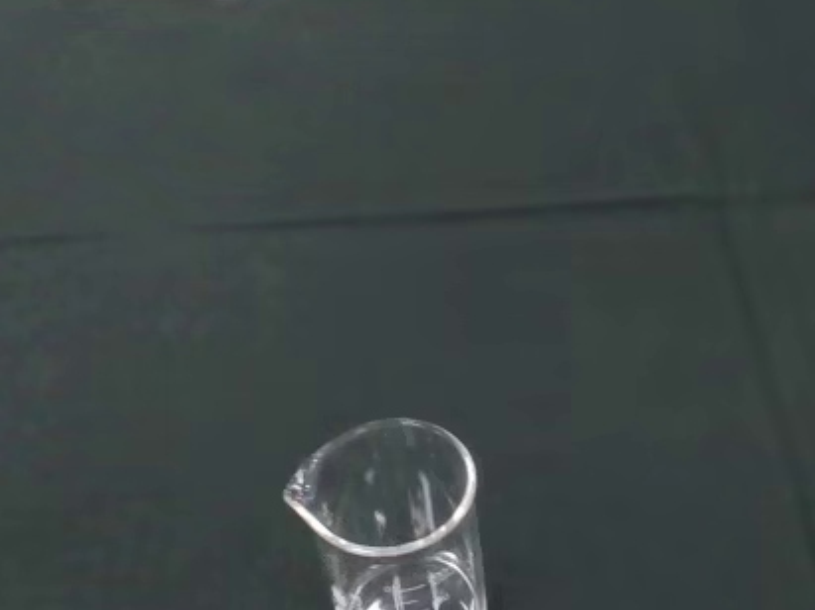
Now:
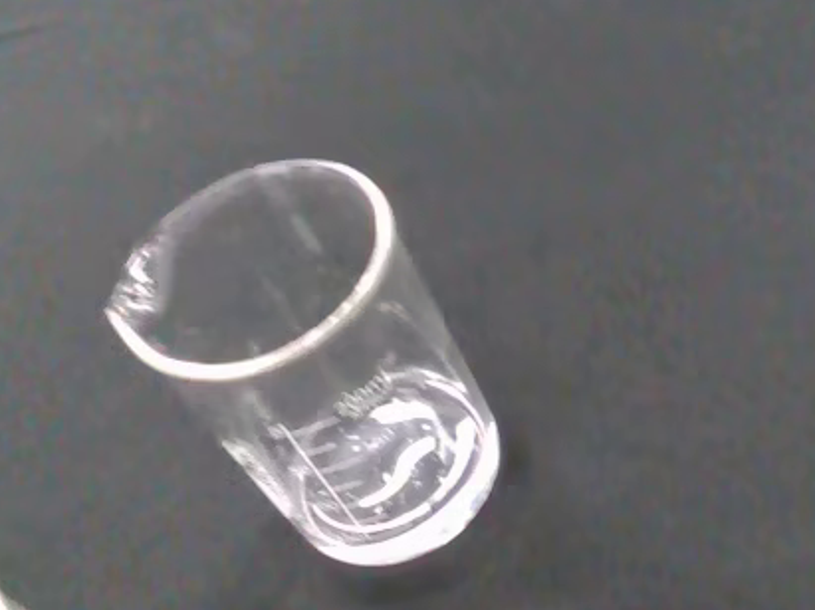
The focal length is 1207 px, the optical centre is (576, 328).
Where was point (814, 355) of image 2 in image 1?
[689, 576]
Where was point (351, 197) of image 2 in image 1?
[445, 449]
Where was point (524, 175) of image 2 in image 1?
[501, 421]
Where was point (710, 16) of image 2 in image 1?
[631, 329]
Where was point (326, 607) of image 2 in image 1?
out of view
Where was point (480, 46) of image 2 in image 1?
[470, 318]
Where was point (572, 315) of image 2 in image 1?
[534, 527]
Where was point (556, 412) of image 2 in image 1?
[523, 592]
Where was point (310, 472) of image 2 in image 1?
out of view
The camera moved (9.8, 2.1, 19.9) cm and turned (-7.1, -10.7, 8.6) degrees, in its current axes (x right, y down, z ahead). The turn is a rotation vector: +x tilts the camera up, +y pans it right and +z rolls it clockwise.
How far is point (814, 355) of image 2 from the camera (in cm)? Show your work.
Same point in image 1: (689, 576)
Lens distortion: small
With the camera's turn undone = (689, 576) rotated by (7.1, 10.7, -8.6) degrees = (945, 393)
Shift in x = 945 - 814 = 131 px
Pixels from centre = 945 - 576 = 369 px
Depth = (focal length * move right - pixels from centre * move ahead) / shift = (1207 * 9.8 - 369 * 19.9) / 131 = (11828.6 - 7343.1) / 131 = 4485.5 / 131 = 34.2 cm
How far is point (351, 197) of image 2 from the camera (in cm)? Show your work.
Same point in image 1: (445, 449)
Lens distortion: small
With the camera's turn undone = (445, 449) rotated by (7.1, 10.7, -8.6) degrees = (679, 300)
Shift in x = 679 - 351 = 328 px
Pixels from centre = 679 - 576 = 103 px
Depth = (focal length * move right - pixels from centre * move ahead) / shift = (1207 * 9.8 - 103 * 19.9) / 328 = (11828.6 - 2049.7) / 328 = 9778.9 / 328 = 29.8 cm
